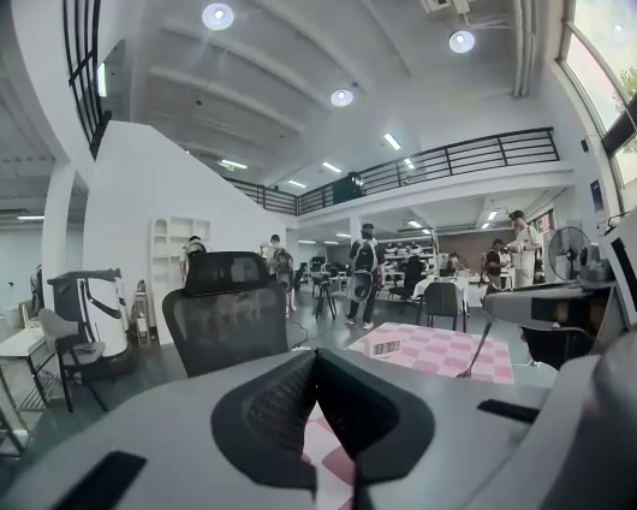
Distance between the surface at column 456, row 241 and the surface at column 164, row 150 please
Use feet.
~27.8 feet
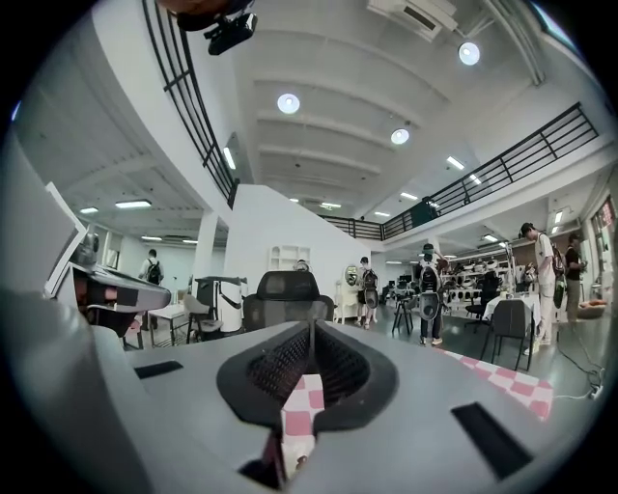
Distance between the surface at column 349, row 180 and the surface at column 198, row 281 please
Use feet.
~24.1 feet
